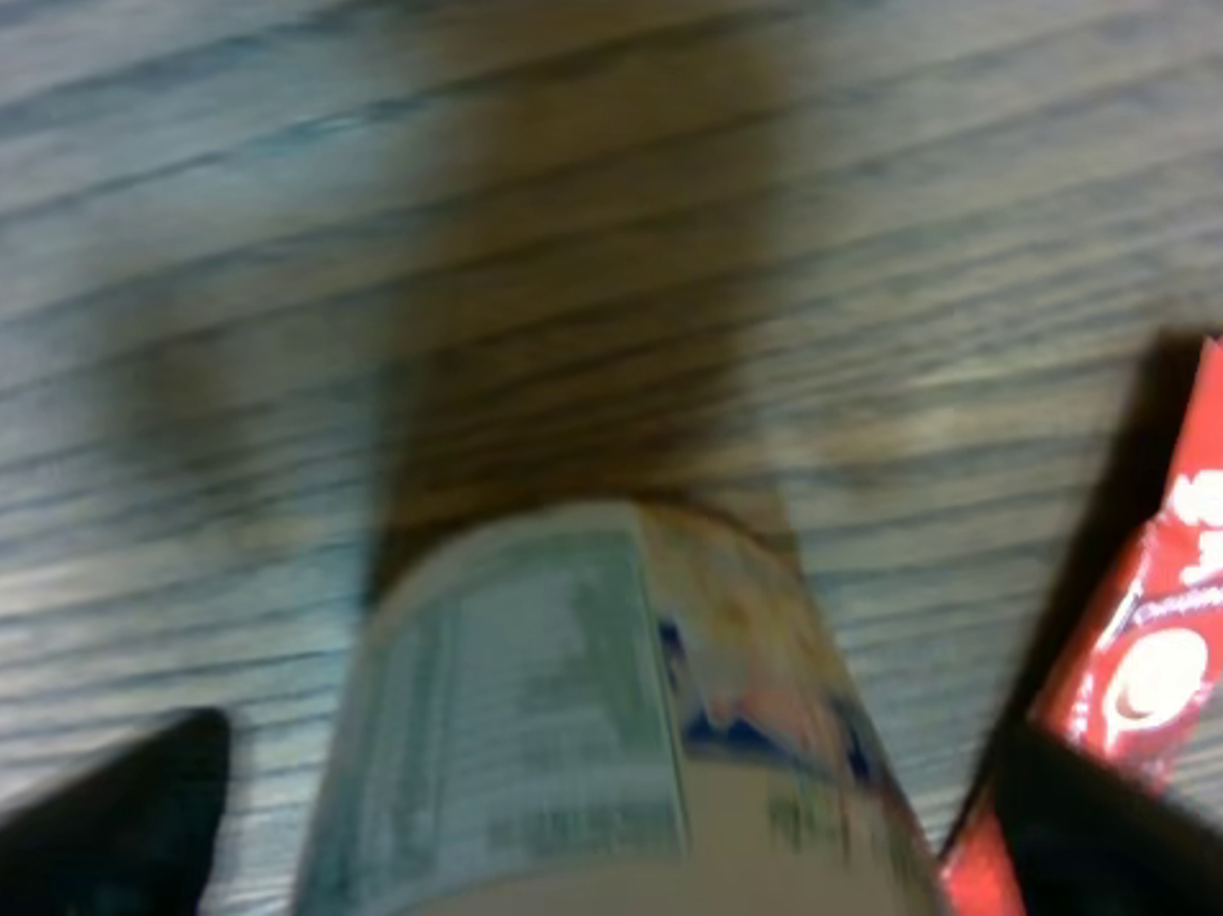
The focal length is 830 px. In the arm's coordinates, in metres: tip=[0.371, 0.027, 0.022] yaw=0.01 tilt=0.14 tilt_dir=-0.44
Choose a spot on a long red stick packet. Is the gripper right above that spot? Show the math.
Long red stick packet: at (1124, 696)
Going straight down, the gripper lands at: (594, 607)
Error right in the image ≈ 0.083 m
Error up in the image ≈ -0.020 m
Image right, in the arm's axes = (cos(yaw), sin(yaw)) = (cos(0.01), sin(0.01)) = (1.000, 0.010)
Image up, in the arm's axes = (-sin(yaw), cos(yaw)) = (-0.010, 1.000)
Move = error right × image right + error up × image up = 0.083 × (1.000, 0.010) + (-0.020) × (-0.010, 1.000) = (0.083, -0.019) m
Target = tip + move = (0.371, 0.027) + (0.083, -0.019) = (0.454, 0.008) m
Distance to move = √(0.083² + (-0.019)²) = 0.085 m
Lined up (within 0.02 m)? 0.085 ≥ 0.02, so no
